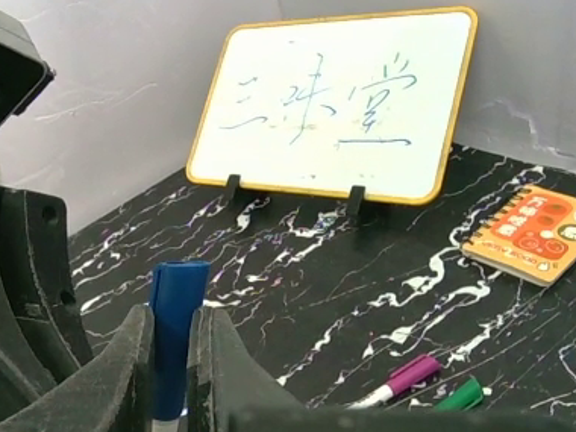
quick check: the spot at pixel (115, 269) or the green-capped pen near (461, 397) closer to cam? green-capped pen near (461, 397)
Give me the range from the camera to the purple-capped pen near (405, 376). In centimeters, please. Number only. 43.4
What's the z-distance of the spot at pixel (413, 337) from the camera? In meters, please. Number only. 0.476
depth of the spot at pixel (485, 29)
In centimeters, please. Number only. 62.9
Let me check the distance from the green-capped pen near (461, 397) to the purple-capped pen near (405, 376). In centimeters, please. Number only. 4.1
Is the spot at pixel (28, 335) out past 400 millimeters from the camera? No
